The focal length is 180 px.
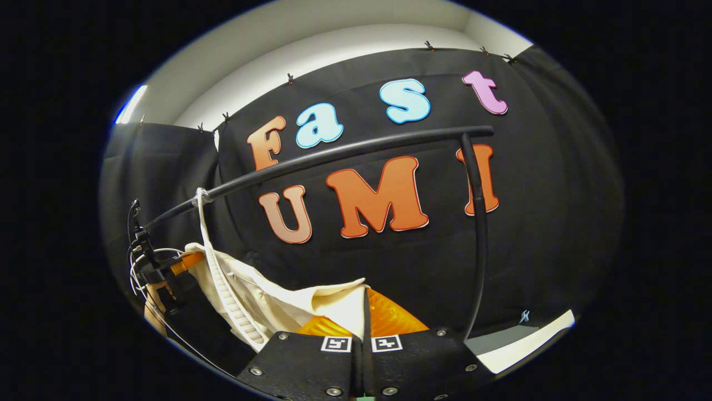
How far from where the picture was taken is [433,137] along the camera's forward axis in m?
0.20

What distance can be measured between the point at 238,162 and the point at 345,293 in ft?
3.74

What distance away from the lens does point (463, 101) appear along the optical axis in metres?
0.56

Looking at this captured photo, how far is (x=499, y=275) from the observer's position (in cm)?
62.1

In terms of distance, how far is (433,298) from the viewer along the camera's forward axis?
71.3 cm

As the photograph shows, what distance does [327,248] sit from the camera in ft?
2.65

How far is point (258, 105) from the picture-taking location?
2.691 feet

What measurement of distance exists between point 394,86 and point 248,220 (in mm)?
1140

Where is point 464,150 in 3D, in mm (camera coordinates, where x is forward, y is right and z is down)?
(213, 154, -89)

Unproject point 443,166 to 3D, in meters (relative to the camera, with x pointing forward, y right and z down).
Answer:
(0.638, 0.337, -0.172)

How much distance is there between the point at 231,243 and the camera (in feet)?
3.28

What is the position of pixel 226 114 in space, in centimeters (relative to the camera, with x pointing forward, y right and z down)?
(89.2, -98.9, -76.7)

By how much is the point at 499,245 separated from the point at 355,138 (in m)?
0.86

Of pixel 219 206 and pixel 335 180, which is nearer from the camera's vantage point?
pixel 335 180

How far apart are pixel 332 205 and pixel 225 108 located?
1.31 m

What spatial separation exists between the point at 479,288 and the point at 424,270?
1.688ft

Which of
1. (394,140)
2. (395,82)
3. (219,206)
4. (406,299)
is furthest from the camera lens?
(219,206)

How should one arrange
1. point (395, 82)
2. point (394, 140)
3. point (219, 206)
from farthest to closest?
point (219, 206) > point (395, 82) > point (394, 140)

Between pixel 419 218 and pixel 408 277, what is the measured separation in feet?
1.03

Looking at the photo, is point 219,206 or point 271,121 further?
point 219,206

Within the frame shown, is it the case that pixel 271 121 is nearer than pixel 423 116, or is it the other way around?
pixel 423 116

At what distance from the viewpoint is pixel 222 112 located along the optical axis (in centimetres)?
93.2

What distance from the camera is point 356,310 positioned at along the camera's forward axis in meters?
0.10
